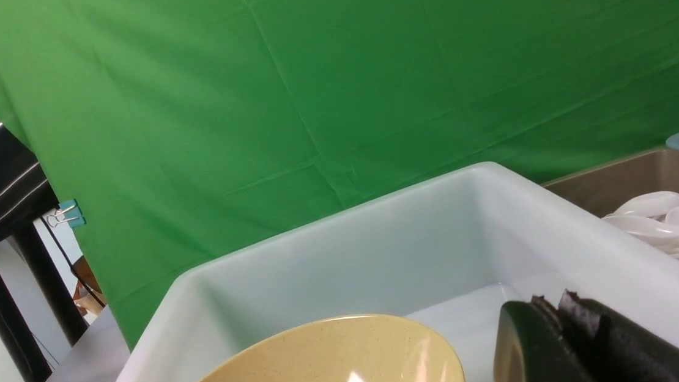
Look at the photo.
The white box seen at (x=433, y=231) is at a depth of 65.8 cm.
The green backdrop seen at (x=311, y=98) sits 67.1 cm from the camera.
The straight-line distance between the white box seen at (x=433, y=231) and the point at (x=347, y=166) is 13.4 cm.
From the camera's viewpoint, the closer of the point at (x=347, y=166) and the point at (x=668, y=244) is the point at (x=668, y=244).
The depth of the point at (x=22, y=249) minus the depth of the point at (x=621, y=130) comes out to 49.7 cm.
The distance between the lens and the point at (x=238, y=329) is 67.6 cm.
